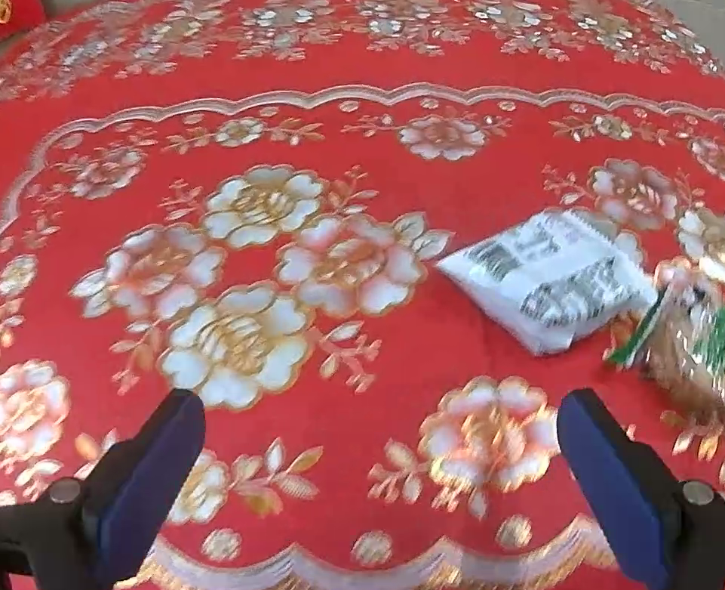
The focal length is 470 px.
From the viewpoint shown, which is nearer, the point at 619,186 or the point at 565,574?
the point at 565,574

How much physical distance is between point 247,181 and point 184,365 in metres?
0.105

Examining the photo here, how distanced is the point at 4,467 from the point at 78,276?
0.102 meters

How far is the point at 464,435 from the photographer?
0.159 m

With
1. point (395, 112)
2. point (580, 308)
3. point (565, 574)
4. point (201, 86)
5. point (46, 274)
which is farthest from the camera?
point (201, 86)

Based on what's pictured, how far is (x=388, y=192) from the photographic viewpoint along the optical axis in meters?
0.225

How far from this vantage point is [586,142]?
0.246 m

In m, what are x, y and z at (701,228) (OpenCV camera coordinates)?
(0.190, -0.034, 0.207)

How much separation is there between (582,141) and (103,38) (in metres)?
0.444

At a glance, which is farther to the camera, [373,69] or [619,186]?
[373,69]

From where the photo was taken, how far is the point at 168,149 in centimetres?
25.1

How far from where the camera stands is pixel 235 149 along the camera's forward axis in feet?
0.814

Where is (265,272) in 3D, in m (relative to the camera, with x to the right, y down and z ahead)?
(-0.042, -0.010, 0.201)

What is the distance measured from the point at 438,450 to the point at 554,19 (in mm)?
394

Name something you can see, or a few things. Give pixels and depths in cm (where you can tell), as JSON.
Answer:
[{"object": "clear green-labelled pastry packet", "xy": [704, 359]}, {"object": "red flowered tablecloth", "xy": [311, 167], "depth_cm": 23.7}, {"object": "white snack packet", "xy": [549, 276], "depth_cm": 16.7}]

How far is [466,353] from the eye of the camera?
0.580 ft

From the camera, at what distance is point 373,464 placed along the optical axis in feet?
0.507

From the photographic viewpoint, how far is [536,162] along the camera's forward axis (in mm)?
236
